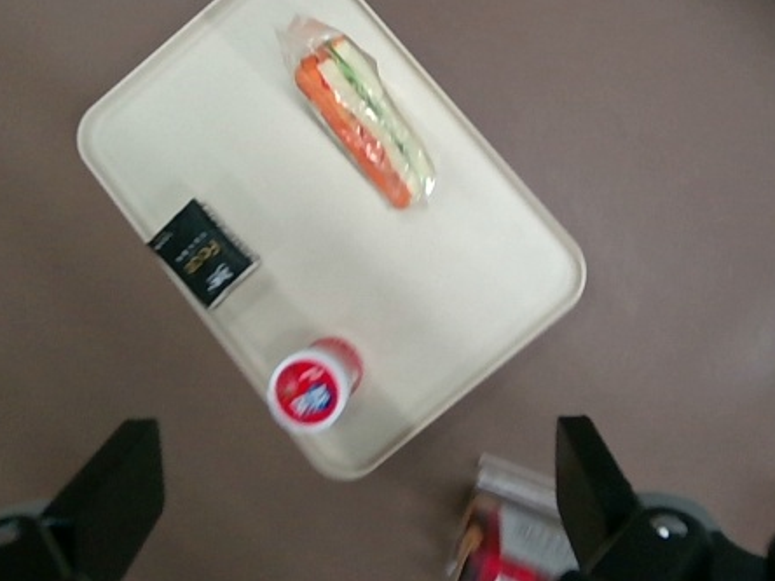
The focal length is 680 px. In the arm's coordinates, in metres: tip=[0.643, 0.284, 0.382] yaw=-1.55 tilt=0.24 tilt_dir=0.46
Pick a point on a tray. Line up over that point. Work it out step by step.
Tray: pixel (444, 287)
Where the gripper would land: (449, 299)
Error right in the image ~ -0.004 m
Error up in the image ~ 0.010 m
Image right, in the arm's axes = (cos(yaw), sin(yaw)) = (cos(-1.55), sin(-1.55)) = (0.021, -1.000)
Image up, in the arm's axes = (-sin(yaw), cos(yaw)) = (1.000, 0.021)
Move = error right * image right + error up * image up = -0.004 * (0.021, -1.000) + 0.010 * (1.000, 0.021) = (0.010, 0.004) m
Goal = tip + move = (0.643, 0.284) + (0.010, 0.004) = (0.653, 0.288) m
Length of the move = sqrt(0.010**2 + 0.004**2) = 0.011 m
Lined up before the move (within 0.02 m)? 0.011 < 0.02, so yes
